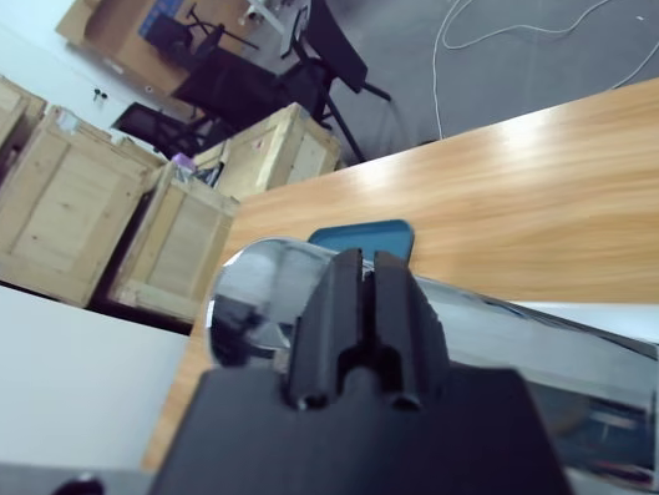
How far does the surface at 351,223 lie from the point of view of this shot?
Its depth is about 63.4 centimetres.
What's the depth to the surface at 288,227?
Around 77.5 centimetres.
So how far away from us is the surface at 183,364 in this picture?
Roughly 84.7 centimetres.
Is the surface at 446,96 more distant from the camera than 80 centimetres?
Yes
